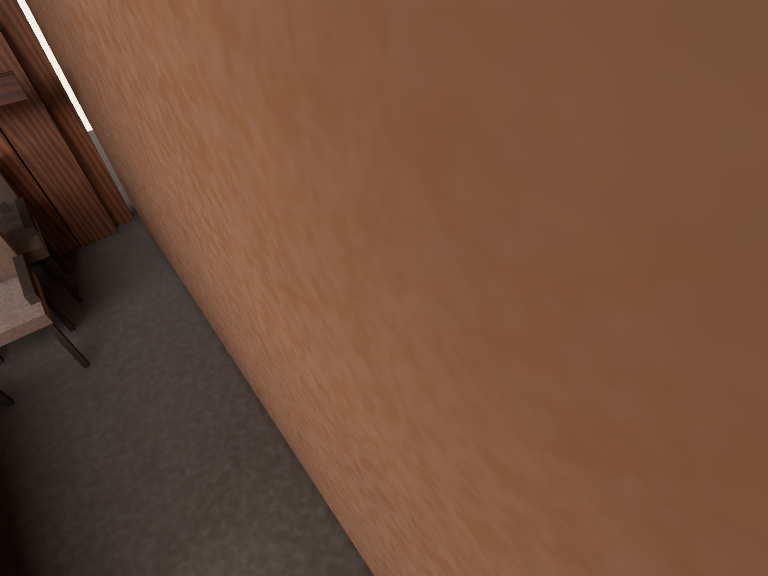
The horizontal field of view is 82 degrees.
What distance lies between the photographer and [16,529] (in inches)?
84.02

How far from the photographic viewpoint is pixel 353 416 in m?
0.851

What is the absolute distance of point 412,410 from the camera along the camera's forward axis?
568 mm

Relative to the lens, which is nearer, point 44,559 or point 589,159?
point 589,159

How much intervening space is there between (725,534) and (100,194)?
4.081m

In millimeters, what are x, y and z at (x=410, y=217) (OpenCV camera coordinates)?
(22, -57, 358)

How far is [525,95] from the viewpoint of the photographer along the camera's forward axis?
220 mm

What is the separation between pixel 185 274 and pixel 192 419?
85.2 cm

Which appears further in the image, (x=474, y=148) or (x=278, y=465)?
(x=278, y=465)

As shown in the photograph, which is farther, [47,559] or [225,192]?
[47,559]

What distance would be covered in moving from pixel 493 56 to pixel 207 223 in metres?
1.075

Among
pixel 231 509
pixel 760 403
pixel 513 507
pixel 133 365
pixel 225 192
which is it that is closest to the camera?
pixel 760 403

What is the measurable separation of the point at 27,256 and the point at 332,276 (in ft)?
9.843

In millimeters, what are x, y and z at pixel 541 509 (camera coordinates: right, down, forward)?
(147, 207, 412)

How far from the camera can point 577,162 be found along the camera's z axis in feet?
0.704

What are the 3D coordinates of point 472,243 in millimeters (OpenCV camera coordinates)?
(62, -31, 309)

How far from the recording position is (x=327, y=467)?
1.530 metres

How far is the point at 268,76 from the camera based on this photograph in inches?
17.63

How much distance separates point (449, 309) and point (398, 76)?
18.6 centimetres

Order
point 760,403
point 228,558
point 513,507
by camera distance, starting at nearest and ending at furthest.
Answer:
point 760,403, point 513,507, point 228,558

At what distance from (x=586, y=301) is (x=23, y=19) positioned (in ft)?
11.852

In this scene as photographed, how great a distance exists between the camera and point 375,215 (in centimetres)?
40.4

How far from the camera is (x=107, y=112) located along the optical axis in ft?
6.214
